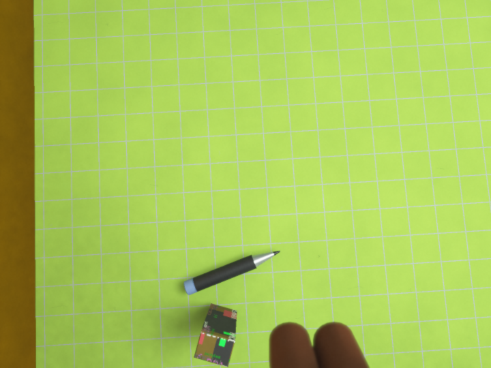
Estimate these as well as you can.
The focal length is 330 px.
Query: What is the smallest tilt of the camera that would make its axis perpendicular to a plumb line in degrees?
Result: 85°
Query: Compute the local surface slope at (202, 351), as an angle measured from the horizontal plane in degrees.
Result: 0°
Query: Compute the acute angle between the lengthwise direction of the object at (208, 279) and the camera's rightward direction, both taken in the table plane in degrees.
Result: 21°
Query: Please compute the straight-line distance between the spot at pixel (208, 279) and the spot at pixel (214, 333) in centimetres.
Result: 7.6 centimetres
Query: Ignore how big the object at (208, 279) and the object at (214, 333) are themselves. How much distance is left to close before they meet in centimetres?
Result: 1.8 centimetres
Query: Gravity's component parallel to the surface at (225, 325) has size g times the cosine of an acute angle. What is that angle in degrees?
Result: 0°
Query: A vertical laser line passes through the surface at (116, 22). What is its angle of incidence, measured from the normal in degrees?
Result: 0°
